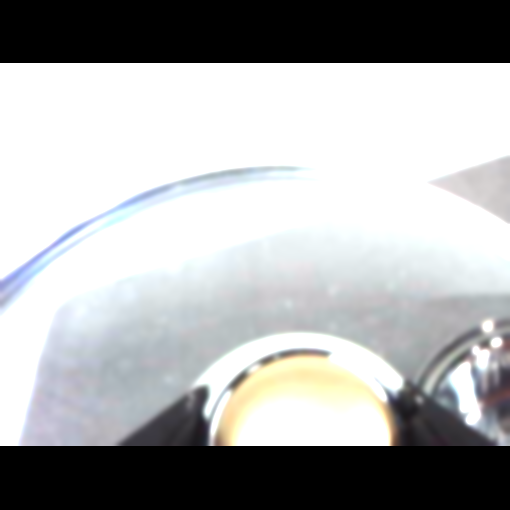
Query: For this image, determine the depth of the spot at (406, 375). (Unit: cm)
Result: Somewhere near 61.1 cm.
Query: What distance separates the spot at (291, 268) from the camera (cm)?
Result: The spot at (291, 268) sits about 82.0 cm away.
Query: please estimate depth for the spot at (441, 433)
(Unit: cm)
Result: Maybe 9.7 cm.
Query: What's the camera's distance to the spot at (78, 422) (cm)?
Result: Its depth is about 70.1 cm.
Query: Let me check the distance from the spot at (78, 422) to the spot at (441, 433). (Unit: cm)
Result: About 68.0 cm.
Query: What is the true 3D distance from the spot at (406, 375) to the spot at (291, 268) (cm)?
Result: Straight line: 26.7 cm.
